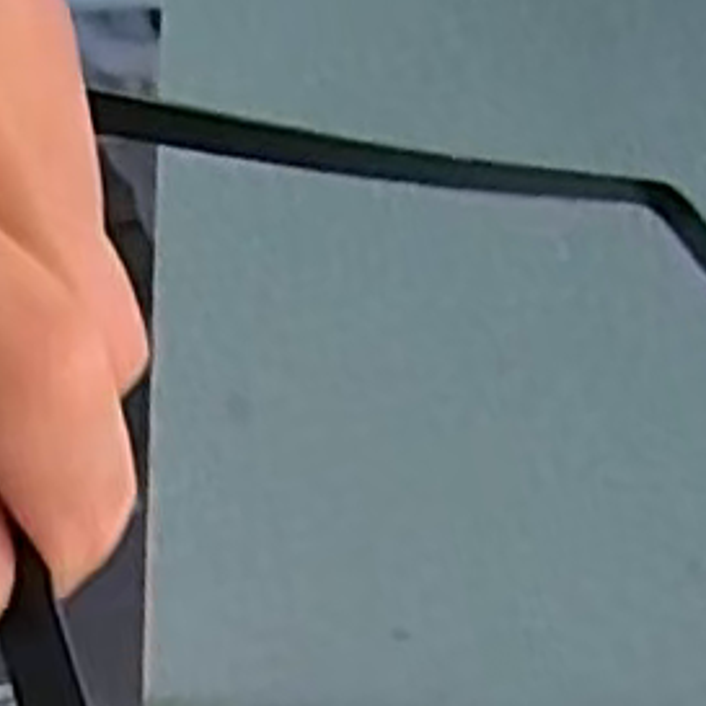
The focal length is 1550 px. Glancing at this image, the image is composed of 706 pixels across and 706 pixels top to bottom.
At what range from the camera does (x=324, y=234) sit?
65.1 cm

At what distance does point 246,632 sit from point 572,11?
0.999 ft

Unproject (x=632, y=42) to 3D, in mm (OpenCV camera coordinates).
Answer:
(123, -136, 665)

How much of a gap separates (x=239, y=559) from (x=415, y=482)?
0.072 m

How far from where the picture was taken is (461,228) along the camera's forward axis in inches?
25.10

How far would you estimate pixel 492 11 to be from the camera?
68.9 centimetres

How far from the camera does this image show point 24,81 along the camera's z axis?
206 millimetres

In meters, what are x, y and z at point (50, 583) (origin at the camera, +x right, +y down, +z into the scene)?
(-0.039, 0.029, 0.207)

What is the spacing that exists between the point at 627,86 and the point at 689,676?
0.247 metres

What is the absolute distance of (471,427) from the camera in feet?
2.002

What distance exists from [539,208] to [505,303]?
0.042 meters

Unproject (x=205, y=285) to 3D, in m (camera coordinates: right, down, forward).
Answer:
(-0.061, -0.028, 0.643)

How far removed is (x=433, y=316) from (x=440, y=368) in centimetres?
2.2

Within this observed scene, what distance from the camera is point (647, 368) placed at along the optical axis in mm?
609

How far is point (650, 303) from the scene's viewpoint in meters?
0.614

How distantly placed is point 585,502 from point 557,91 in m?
0.185

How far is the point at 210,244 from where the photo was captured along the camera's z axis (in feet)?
2.135

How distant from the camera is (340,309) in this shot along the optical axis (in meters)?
0.636
